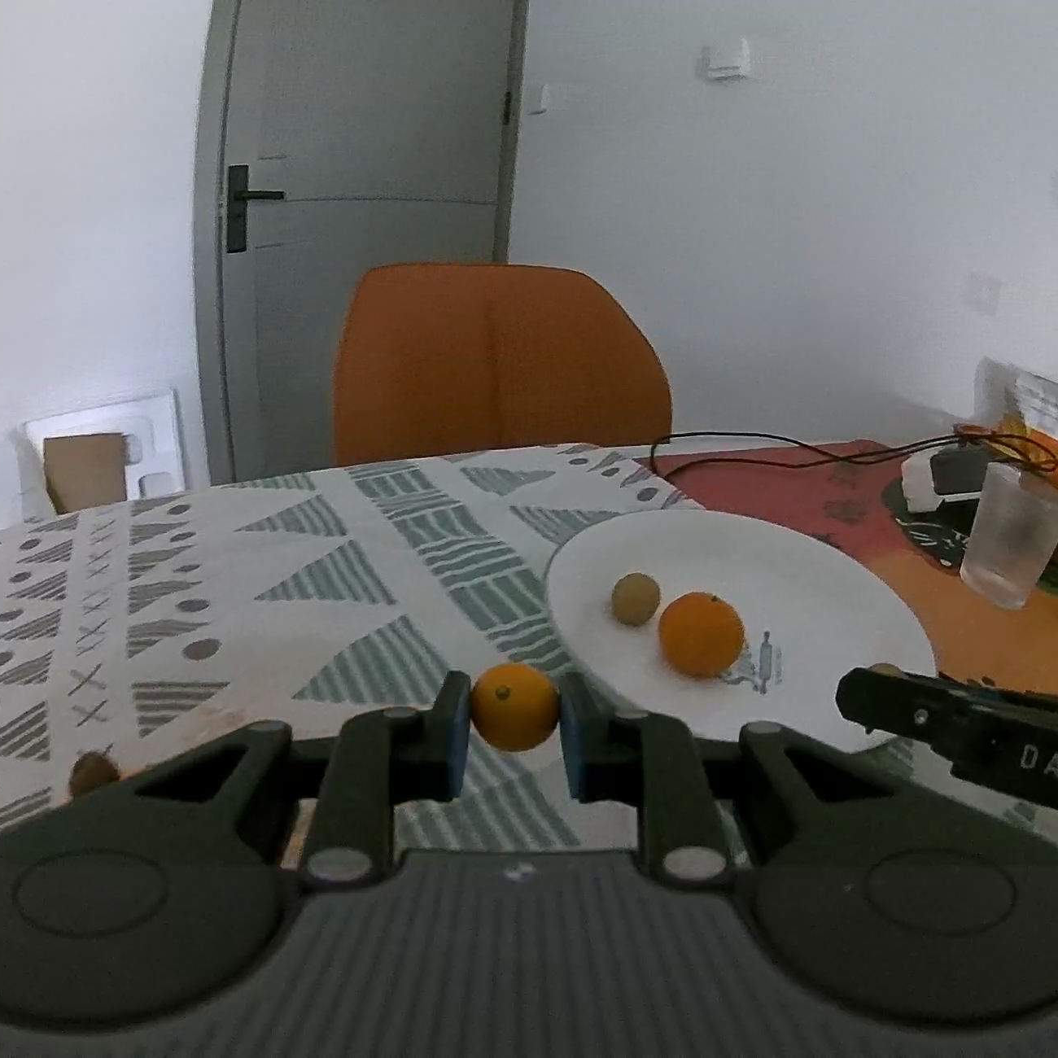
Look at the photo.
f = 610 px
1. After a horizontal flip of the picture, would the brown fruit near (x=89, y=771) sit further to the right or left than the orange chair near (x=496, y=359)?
right
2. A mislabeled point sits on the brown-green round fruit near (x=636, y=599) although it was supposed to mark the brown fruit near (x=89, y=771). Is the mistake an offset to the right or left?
right
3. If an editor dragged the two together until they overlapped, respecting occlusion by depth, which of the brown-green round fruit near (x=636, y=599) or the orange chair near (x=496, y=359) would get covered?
the orange chair
